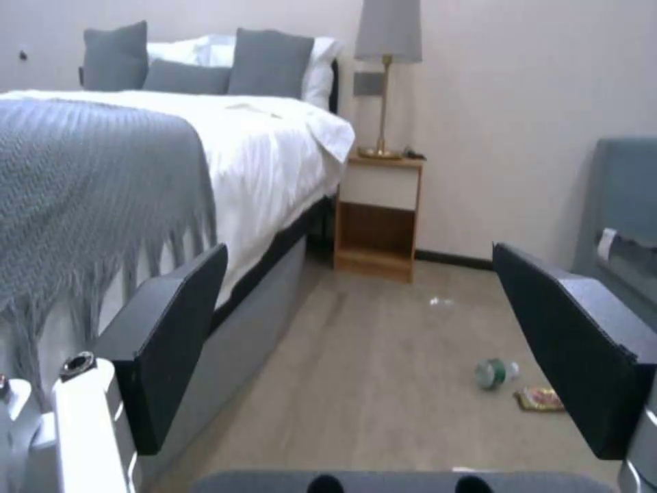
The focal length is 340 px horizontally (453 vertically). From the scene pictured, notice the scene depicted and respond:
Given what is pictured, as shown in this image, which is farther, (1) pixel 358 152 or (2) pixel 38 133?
(1) pixel 358 152

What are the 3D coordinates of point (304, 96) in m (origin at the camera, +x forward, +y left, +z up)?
(1.683, 0.129, 0.580)

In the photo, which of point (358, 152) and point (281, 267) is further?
point (358, 152)

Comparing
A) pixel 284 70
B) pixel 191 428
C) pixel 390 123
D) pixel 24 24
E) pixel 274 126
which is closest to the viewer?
pixel 191 428

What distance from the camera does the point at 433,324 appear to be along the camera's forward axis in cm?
133.2

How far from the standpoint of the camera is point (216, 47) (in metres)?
1.813

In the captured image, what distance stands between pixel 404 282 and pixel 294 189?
80.0 centimetres

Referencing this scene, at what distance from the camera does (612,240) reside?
1.330 metres

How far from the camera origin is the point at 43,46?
2237 mm

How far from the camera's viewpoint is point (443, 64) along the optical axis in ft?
5.676

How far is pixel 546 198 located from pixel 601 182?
9.45 inches

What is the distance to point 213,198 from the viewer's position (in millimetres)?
625

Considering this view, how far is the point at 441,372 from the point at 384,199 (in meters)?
0.723

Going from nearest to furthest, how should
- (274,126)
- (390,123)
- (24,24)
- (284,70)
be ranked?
(274,126)
(284,70)
(390,123)
(24,24)

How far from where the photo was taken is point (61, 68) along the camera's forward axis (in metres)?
2.244

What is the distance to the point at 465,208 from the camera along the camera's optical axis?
1.837m

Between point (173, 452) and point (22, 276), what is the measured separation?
1.604 feet

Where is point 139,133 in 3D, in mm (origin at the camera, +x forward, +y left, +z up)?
(482, 276, 126)

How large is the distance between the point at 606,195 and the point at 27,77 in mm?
3538

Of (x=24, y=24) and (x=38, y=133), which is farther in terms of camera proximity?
(x=24, y=24)

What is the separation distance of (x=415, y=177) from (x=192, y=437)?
1.199 meters

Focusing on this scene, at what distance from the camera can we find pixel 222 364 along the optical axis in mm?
830

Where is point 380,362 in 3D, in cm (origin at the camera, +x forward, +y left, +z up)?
(109.7, -16.2, -27.5)
